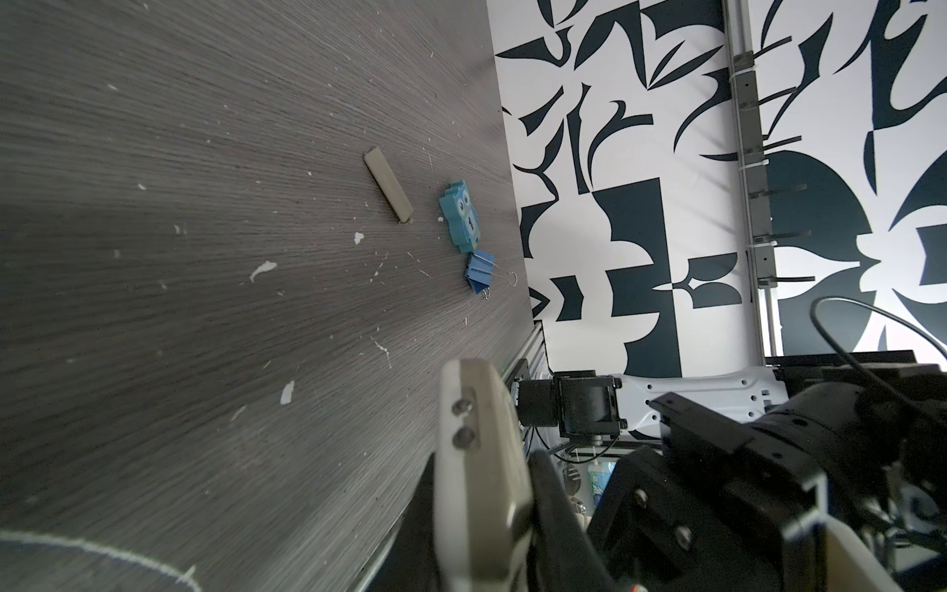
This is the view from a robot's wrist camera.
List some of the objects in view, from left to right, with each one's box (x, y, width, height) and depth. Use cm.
1. beige rectangular block: [364, 147, 49, 76]; 26.7 cm
2. blue plastic block: [439, 181, 41, 72]; 36.5 cm
3. blue plastic block: [465, 250, 30, 44]; 41.2 cm

